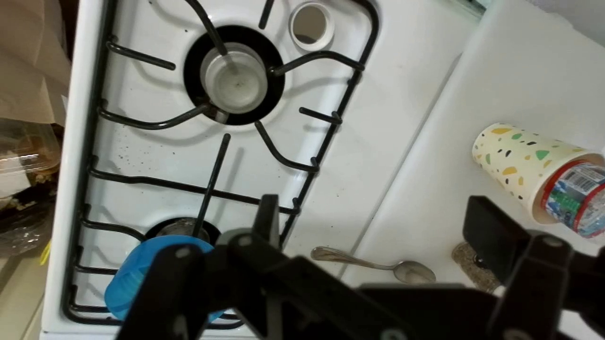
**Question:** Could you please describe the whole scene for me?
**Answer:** A dark gripper is held over a white gas stove with black grates, seen from above. A bright blue item rests on the stove at the lower left, and a metal utensil lies near the edge of the stove. On the white surface to the right there is a patterned cup on its side with a red and blue item at its open end, and some bags and packaging are at the far left.

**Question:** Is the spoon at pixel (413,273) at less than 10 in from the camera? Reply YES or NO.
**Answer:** NO

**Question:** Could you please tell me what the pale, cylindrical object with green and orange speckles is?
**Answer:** It appears to be a patterned paper cup lying on its side.

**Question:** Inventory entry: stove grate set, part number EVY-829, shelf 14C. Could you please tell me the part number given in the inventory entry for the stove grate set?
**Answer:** EVY-829

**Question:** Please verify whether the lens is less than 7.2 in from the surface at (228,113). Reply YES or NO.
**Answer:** NO

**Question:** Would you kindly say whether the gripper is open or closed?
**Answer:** The gripper appears to be open, with a gap between its two dark fingers.

